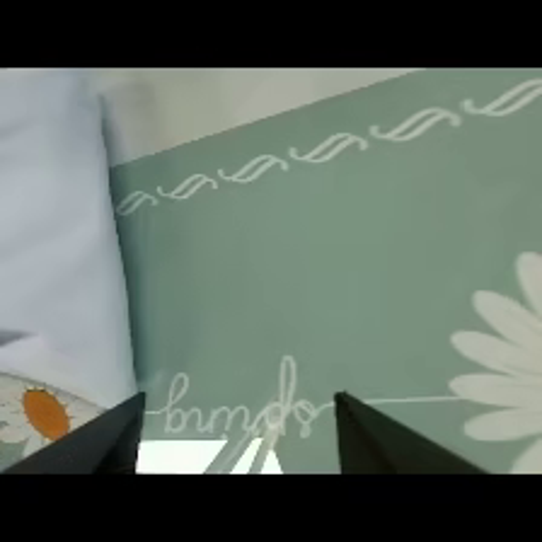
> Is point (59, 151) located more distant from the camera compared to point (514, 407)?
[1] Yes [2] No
1
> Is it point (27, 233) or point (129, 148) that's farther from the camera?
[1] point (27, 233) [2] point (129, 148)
1
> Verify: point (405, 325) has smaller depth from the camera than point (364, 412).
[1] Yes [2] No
2
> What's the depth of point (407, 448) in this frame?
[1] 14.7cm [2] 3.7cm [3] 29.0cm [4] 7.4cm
1
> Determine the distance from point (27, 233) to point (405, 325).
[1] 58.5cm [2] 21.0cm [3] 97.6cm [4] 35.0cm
2
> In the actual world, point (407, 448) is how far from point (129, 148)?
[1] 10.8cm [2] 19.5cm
2
